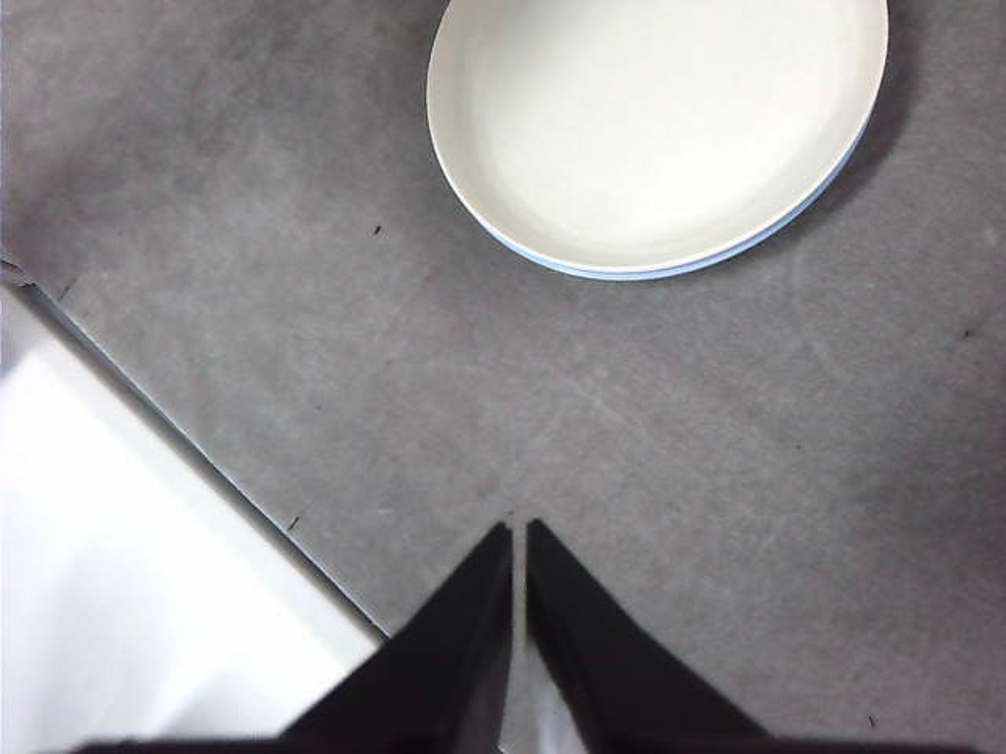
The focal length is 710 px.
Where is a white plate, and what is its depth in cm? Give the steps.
Pixel: (626, 140)
Edge pixels: (433, 139), (857, 139)
Apparent span = 857 - 433 = 424 px
True span ~ 18.7 cm
Depth = focal length * true span / apparent span = 710 * 18.7 / 424 = 31.3 cm
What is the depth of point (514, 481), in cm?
32.8
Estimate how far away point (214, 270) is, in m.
0.406
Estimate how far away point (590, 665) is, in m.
0.077
